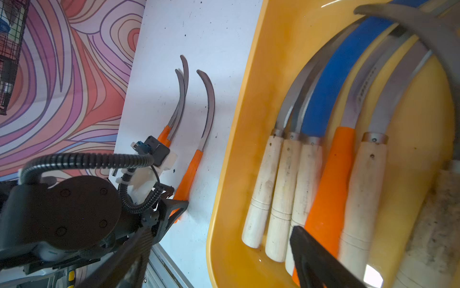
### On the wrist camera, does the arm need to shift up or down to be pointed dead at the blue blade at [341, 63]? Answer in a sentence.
For the fingers to point right at the blue blade, the wrist-cam view says move up.

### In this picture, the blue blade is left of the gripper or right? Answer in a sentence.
To center on the blue blade, the arm must translate right.

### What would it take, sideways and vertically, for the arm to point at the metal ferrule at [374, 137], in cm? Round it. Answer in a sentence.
The lateral and vertical move bringing the gripper in line with the metal ferrule at [374, 137] is 14 cm right and 3 cm up.

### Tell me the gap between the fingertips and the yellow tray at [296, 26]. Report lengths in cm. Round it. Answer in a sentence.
The Euclidean distance from the gripper fingertips to the yellow tray is 25 cm.

